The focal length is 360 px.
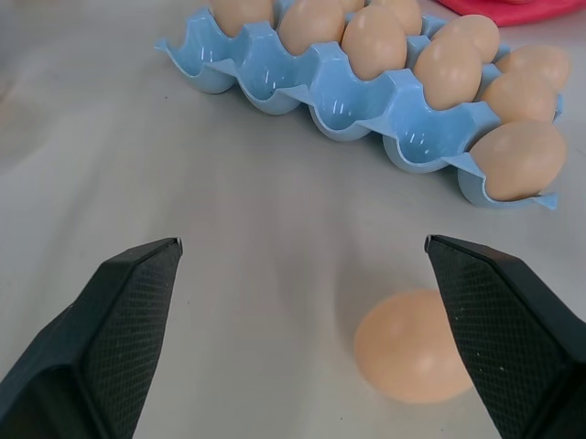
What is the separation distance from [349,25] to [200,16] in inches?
3.72

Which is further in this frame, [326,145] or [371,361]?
[326,145]

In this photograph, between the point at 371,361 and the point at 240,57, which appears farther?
the point at 240,57

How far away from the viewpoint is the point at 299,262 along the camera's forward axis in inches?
6.80

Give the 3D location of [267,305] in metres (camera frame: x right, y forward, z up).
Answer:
(-0.008, 0.158, -0.037)

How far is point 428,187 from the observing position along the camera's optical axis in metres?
0.211

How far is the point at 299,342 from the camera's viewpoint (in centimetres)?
14.9

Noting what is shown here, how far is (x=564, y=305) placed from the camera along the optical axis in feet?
0.205

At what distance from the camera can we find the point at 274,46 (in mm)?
223

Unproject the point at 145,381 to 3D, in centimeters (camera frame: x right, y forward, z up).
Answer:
(-2.9, 7.4, -3.4)

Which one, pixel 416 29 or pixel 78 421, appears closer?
pixel 78 421

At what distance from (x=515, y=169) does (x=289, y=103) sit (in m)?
0.122

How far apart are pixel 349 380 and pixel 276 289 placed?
0.048 m

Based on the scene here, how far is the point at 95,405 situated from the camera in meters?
0.058

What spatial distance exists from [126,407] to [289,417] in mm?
82

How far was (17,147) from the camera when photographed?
20.0 centimetres

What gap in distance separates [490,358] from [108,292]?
76 millimetres

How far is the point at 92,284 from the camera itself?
6.8 cm

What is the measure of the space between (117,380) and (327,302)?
109 mm

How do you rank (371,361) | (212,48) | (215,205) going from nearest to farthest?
(371,361)
(215,205)
(212,48)

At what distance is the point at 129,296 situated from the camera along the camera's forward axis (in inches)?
2.71

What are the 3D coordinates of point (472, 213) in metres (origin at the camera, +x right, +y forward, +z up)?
(0.104, 0.202, 0.003)

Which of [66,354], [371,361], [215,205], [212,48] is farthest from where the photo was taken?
[212,48]
